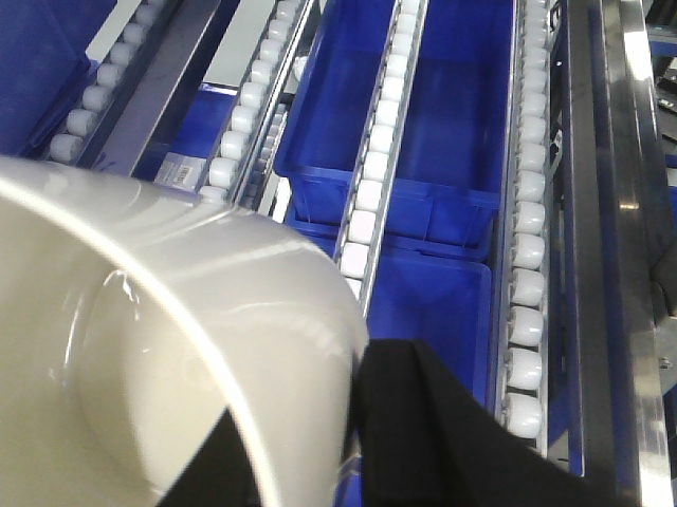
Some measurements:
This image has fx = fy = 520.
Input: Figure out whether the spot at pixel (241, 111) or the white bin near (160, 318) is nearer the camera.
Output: The white bin near (160, 318).
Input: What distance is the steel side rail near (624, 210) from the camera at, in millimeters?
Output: 453 millimeters.
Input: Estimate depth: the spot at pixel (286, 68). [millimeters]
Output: 599 millimeters.
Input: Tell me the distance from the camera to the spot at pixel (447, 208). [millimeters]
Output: 817 millimeters.
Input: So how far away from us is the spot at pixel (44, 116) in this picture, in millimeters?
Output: 541 millimeters.
